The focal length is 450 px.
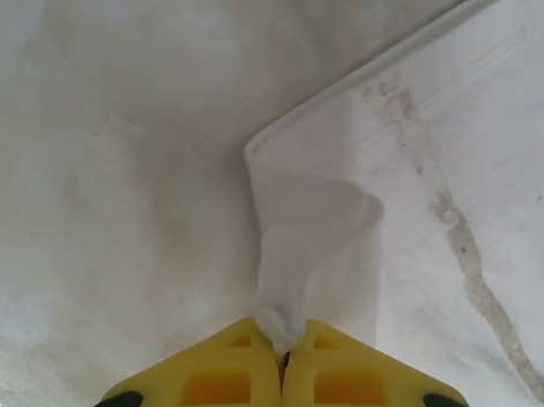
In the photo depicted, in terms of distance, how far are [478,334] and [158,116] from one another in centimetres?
14.5

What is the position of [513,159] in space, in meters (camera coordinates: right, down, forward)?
(0.091, -0.017, 0.166)

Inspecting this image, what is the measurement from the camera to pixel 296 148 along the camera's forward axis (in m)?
0.13

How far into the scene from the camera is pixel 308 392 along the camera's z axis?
2.62 inches

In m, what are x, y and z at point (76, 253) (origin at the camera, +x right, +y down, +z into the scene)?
(-0.051, 0.013, 0.118)

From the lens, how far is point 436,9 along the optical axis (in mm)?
141

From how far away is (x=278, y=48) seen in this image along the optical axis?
0.13 metres

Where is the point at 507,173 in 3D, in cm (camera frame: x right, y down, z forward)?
(8.8, -1.1, 16.6)

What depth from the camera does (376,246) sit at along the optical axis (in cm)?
14.8

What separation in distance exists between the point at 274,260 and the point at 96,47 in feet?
0.25

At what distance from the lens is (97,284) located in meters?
0.12

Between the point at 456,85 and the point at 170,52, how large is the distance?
96 mm

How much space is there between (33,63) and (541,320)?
0.678 feet

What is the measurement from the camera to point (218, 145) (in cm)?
12.5

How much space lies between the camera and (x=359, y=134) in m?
0.14

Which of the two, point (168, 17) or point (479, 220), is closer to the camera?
point (168, 17)

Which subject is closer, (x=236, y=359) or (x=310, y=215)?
(x=236, y=359)

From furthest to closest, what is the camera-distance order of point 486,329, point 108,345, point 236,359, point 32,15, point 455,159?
point 486,329 > point 455,159 > point 108,345 > point 32,15 > point 236,359

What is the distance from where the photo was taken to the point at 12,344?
117 mm

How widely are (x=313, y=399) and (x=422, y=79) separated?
11.3 centimetres

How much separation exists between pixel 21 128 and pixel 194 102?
1.67 inches

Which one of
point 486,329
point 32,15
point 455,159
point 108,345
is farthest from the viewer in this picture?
point 486,329

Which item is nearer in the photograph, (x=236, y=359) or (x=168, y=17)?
(x=236, y=359)
